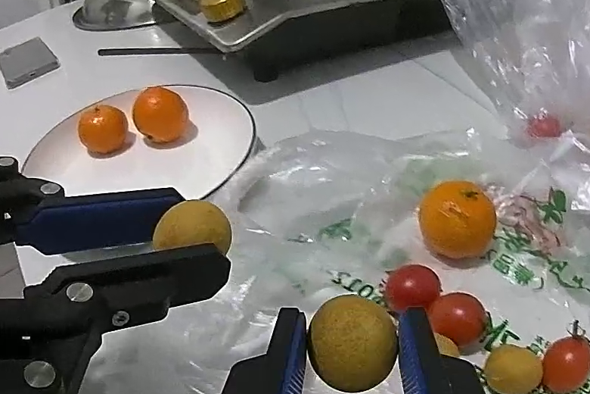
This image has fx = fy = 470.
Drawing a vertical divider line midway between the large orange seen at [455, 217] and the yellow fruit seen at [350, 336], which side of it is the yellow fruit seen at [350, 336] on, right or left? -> left
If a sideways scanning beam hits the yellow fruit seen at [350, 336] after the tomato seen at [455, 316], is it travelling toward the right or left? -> left
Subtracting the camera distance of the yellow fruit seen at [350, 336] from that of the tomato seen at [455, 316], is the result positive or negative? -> positive
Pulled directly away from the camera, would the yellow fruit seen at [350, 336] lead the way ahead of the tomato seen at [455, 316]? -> no
